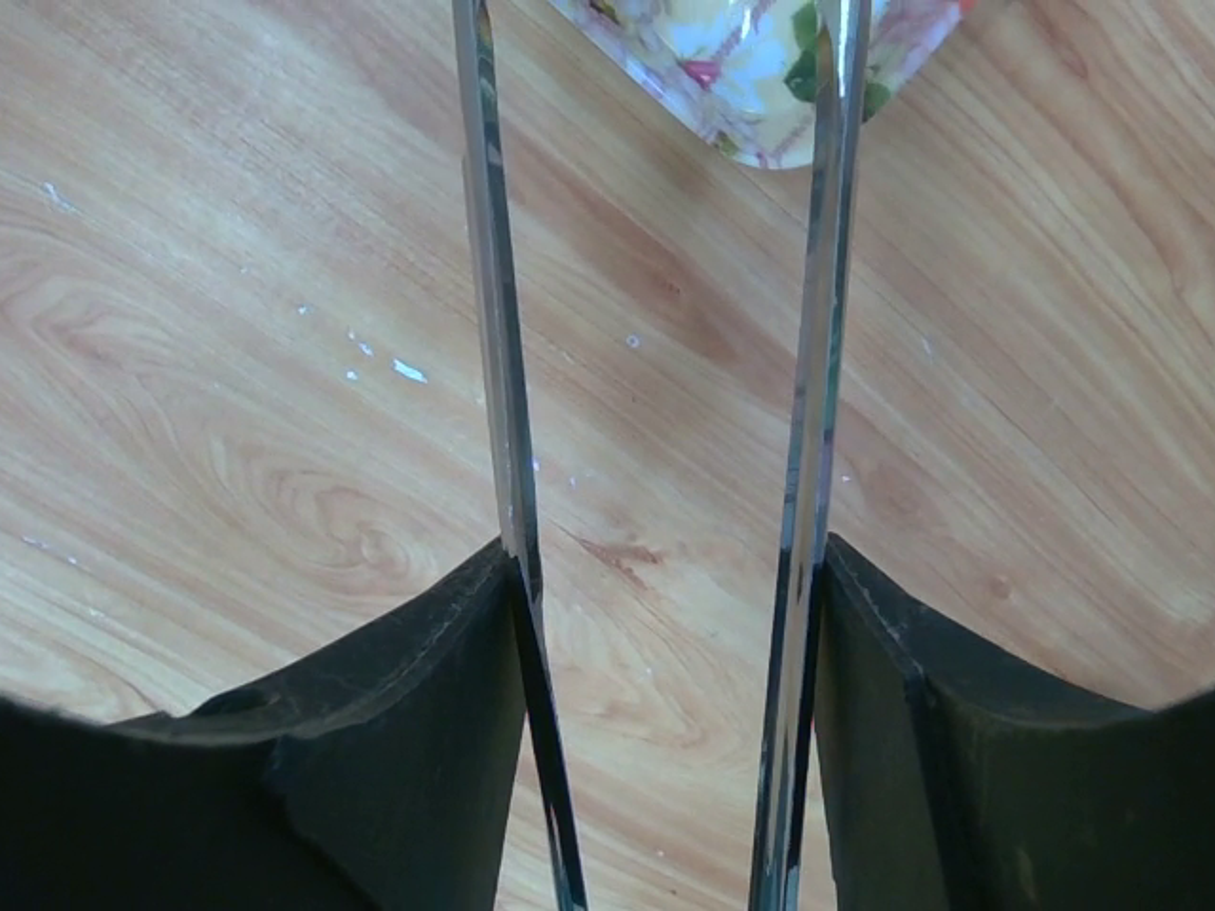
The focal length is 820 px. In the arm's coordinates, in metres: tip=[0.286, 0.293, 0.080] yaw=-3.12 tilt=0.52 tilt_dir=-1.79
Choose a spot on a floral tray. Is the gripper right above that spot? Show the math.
Floral tray: pixel (714, 55)
Spot straight below the gripper: (615, 433)
Gap right in the image ~ 0.024 m
Gap up in the image ~ 0.087 m
Image right, in the arm's axes = (cos(yaw), sin(yaw)) = (cos(-3.12), sin(-3.12)) = (-1.000, -0.022)
Image up, in the arm's axes = (-sin(yaw), cos(yaw)) = (0.022, -1.000)
Move = gap right * image right + gap up * image up = 0.024 * (-1.000, -0.022) + 0.087 * (0.022, -1.000) = (-0.022, -0.088) m
Goal = tip + move = (0.286, 0.293) + (-0.022, -0.088) = (0.264, 0.205) m
Distance to move = sqrt((-0.022)**2 + (-0.088)**2) = 0.091 m
Lined up (within 0.02 m)? 0.091 >= 0.02, so no
